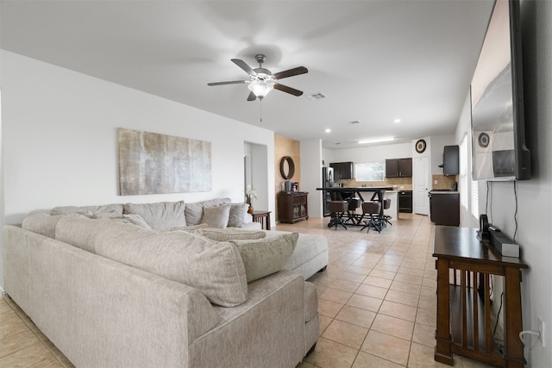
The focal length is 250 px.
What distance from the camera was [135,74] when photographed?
3.15 metres

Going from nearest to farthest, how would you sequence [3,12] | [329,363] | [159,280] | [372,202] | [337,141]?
[159,280] → [329,363] → [3,12] → [372,202] → [337,141]

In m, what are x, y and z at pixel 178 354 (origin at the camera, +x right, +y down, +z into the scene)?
(-0.34, 0.60, 0.89)

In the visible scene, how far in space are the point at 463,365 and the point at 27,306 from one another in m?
3.27

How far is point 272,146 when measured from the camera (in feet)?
22.2

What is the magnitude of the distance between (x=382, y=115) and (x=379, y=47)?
2933mm

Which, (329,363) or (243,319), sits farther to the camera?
(329,363)

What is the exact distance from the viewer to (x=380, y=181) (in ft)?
32.1

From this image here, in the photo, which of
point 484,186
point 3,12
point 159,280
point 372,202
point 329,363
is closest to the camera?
point 159,280

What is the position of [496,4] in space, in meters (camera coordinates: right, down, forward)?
(1.31, -1.07, 1.50)

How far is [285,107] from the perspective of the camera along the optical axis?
4.63m

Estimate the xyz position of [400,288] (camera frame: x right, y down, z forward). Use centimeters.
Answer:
(136, 114, 276)

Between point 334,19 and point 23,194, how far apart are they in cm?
353

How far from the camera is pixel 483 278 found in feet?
7.59

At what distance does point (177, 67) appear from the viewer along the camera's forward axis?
118 inches

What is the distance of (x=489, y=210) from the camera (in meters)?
2.42

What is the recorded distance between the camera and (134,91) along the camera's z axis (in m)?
3.65

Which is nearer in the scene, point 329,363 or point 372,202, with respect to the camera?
point 329,363

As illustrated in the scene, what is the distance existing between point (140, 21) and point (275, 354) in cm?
267

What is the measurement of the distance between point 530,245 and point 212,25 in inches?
107

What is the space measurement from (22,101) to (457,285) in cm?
488

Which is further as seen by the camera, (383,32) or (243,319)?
(383,32)

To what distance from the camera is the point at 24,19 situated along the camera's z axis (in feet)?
6.92
